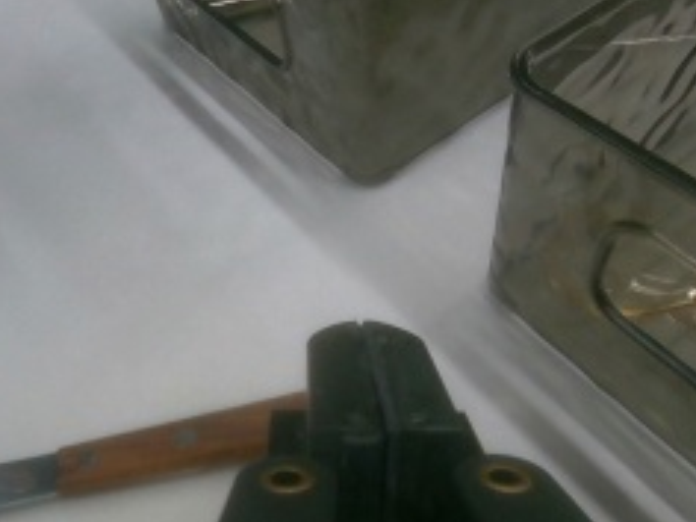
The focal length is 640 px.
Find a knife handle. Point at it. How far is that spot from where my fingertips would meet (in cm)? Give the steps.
Where the fingertips would meet: at (353, 368), depth ≈ 11.2 cm
Knife handle: at (213, 440), depth ≈ 17.0 cm
Ahead = object depth - fingertip depth = 17.0 - 11.2 = 5.8 cm
Right of the fingertips ≈ -3.2 cm
Down from the fingertips ≈ 2.3 cm
Distance = √(ahead² + right² + down²) = √(5.8² + (-3.2)² + 2.3²) = 7.0 cm
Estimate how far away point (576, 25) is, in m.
0.14
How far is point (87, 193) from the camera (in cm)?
24.1
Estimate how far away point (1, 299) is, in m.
0.22
